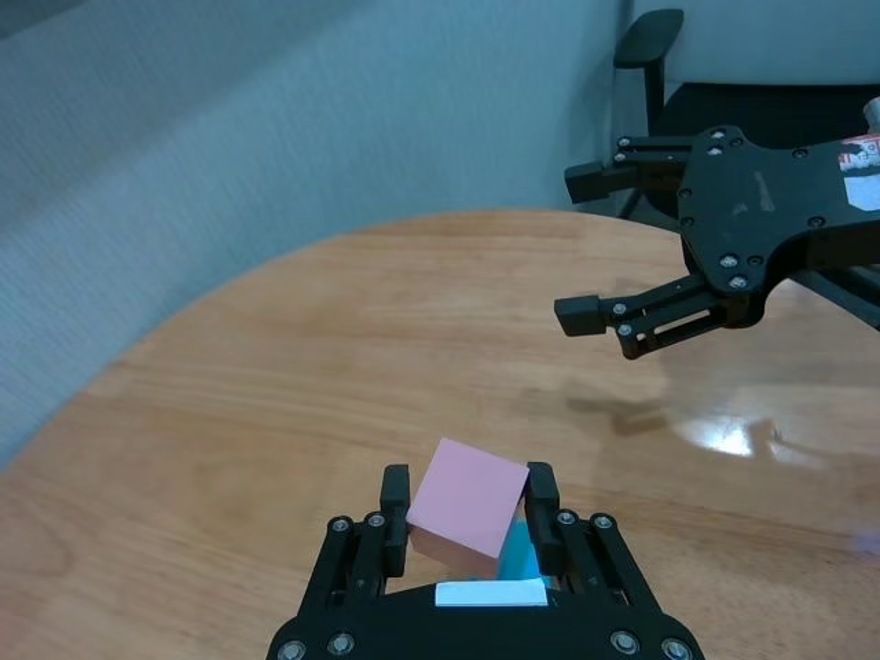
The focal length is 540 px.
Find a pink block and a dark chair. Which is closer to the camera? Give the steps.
Pink block: at (468, 499), depth ≈ 16.3 cm
Dark chair: at (646, 40), depth ≈ 97.0 cm
Depths: 16.3 < 97.0
Answer: pink block
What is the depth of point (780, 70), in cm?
104.6
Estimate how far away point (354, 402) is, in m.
0.346
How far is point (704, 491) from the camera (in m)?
0.261
